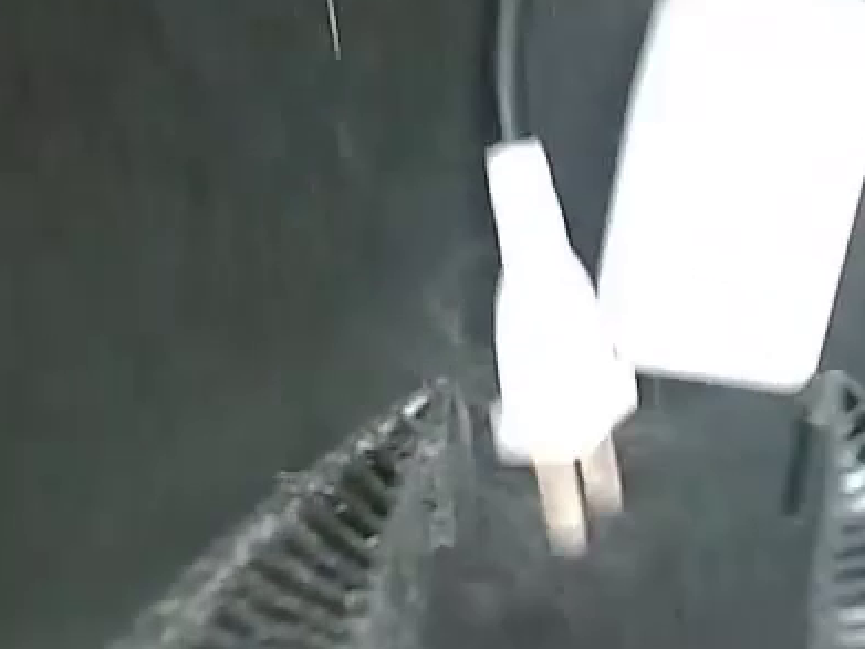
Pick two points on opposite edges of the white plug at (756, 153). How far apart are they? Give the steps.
Actual size ≈ 3.3 cm
Edge pixels: (627, 127), (864, 175)
Size in the image = √((864 - 627)² + (175 - 127)²) = 242 px
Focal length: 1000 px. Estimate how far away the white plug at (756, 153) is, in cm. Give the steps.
Depth = focal length × actual size / size in the image = 1000 × 3.3 / 242 = 13.6 cm
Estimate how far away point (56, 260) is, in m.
0.148
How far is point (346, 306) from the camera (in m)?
0.155
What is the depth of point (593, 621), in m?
0.176
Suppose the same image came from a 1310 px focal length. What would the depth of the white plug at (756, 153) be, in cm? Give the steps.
Depth = focal length × actual size / size in the image = 1310 × 3.3 / 242 = 17.9 cm
